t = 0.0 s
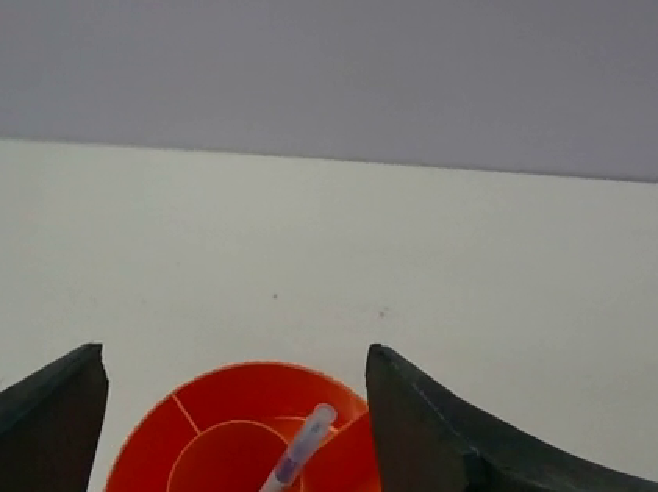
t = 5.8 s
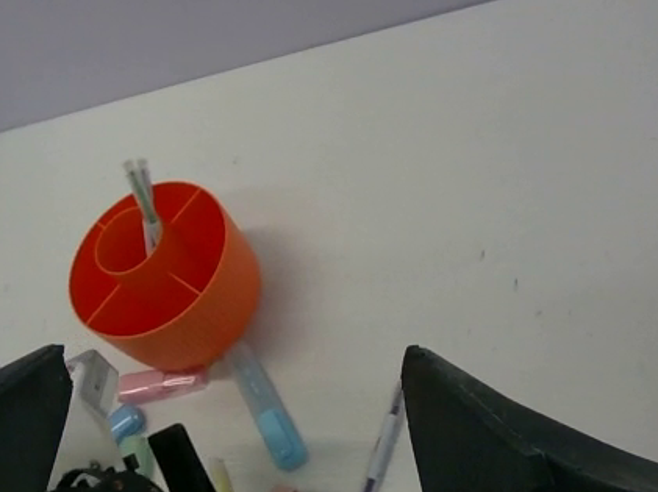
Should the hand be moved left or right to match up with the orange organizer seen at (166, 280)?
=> left
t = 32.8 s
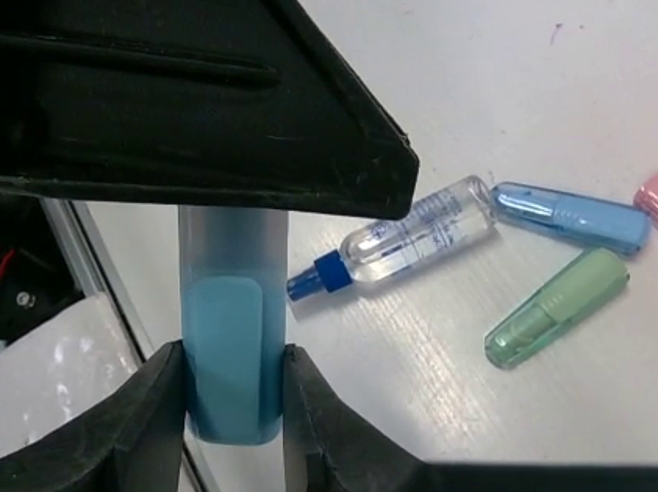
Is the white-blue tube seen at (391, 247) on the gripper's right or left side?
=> right
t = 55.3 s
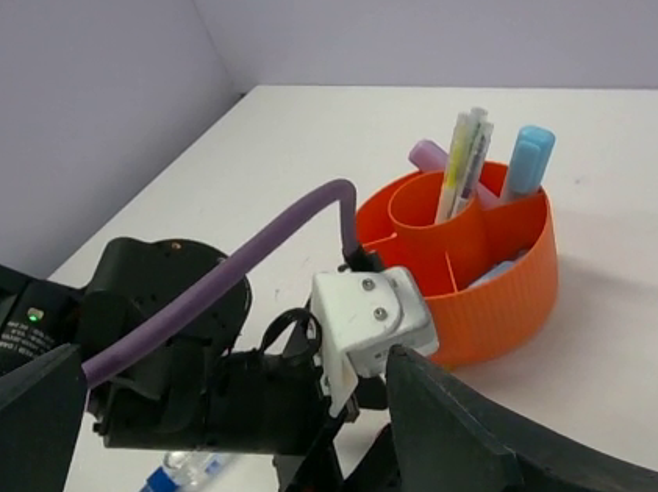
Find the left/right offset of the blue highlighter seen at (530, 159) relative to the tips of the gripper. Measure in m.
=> right 0.183
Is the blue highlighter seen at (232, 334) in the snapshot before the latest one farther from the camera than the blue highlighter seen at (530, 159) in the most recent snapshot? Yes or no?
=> no
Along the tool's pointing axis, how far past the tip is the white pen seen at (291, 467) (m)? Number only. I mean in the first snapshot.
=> 0.023
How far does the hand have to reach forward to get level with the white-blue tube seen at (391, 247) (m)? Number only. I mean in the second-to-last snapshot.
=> 0.162
